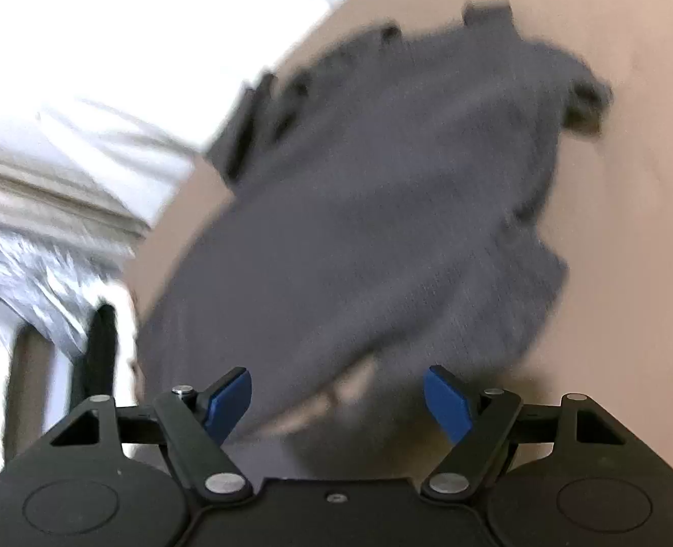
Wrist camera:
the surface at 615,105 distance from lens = 186 millimetres
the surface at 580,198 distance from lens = 196 millimetres
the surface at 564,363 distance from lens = 176 millimetres
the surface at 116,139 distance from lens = 837 millimetres
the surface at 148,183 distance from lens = 1001 millimetres
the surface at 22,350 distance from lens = 1006 millimetres
